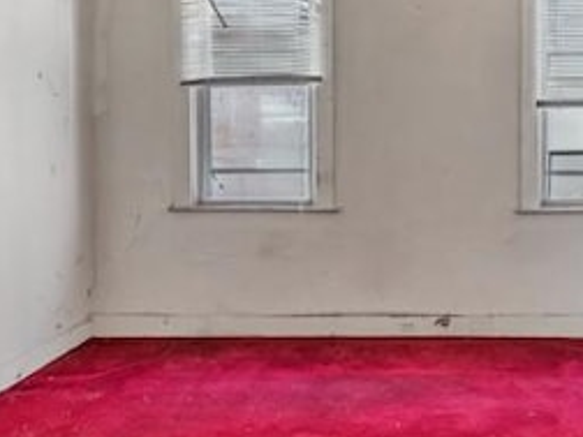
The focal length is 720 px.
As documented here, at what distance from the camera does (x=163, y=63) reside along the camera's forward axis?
4421mm

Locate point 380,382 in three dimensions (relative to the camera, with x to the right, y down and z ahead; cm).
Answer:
(45, 79, 357)

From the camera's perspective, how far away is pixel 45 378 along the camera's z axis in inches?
154

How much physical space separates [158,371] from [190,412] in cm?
66

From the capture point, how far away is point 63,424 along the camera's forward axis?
3293 mm

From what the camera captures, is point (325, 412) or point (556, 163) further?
point (556, 163)

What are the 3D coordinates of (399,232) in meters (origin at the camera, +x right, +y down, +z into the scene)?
(0.65, 0.08, 4.27)

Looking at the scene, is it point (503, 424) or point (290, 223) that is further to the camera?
point (290, 223)

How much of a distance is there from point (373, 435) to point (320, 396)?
529 mm

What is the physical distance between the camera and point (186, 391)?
11.8 feet

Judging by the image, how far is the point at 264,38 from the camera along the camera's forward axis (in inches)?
169

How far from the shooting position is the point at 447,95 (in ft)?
13.6

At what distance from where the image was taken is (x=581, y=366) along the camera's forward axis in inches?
143

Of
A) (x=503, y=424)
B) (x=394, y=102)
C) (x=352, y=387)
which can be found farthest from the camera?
(x=394, y=102)

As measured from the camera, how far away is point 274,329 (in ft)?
14.6

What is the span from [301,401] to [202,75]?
2.03 meters

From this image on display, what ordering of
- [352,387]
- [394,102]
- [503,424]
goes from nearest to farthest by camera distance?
1. [503,424]
2. [352,387]
3. [394,102]

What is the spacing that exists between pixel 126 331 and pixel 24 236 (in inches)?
38.9

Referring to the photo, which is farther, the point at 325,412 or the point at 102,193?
the point at 102,193

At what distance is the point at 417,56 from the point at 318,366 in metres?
1.83

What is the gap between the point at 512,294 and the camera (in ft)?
13.7

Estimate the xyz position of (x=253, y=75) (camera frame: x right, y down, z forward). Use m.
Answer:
(-0.21, -0.85, 4.32)

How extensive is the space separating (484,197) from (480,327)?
767 mm
